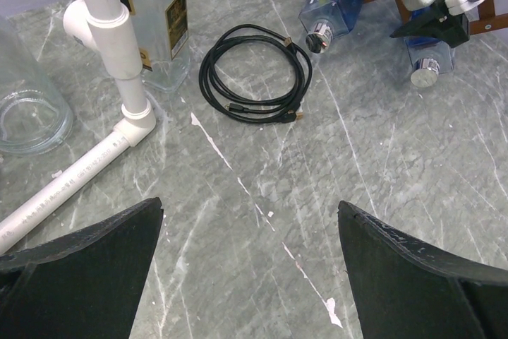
Considering the location of the blue bottle at <327, 17>, what displacement along the camera's left/right, up/down and forward/back would the silver cap at <425, 73> need to reach it? Measure in m. Roughly is fine. Positive means left and down and forward. Format: JSON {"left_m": 0.13, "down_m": -0.08, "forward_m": 0.00}
Is the silver cap at <425, 73> narrow enough for fingers limited to a 0.019 m opening? Format: JSON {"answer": false}
